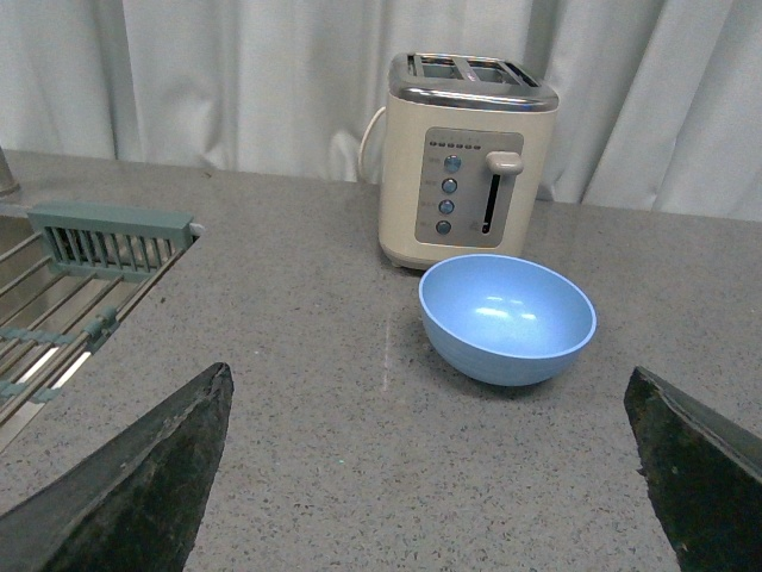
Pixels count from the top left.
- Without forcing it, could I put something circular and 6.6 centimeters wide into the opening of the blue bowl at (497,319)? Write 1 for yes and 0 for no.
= 1
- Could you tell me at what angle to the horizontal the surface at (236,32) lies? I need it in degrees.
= 88
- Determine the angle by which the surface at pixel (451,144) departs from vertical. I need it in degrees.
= 1
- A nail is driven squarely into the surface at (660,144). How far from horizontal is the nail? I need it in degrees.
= 8
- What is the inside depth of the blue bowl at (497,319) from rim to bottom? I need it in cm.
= 5.2
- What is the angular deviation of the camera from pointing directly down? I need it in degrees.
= 58
